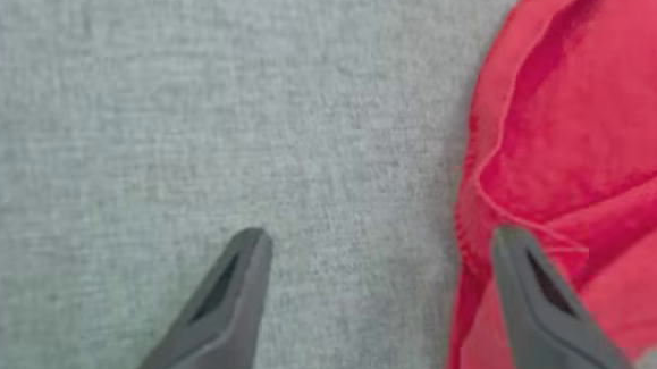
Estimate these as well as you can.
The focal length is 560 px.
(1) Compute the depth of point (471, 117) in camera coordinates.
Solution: Approx. 0.131 m
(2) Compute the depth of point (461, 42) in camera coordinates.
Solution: Approx. 0.132 m
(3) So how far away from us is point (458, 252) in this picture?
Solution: Approx. 0.127 m
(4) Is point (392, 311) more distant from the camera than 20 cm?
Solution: No
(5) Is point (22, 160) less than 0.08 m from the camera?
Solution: No
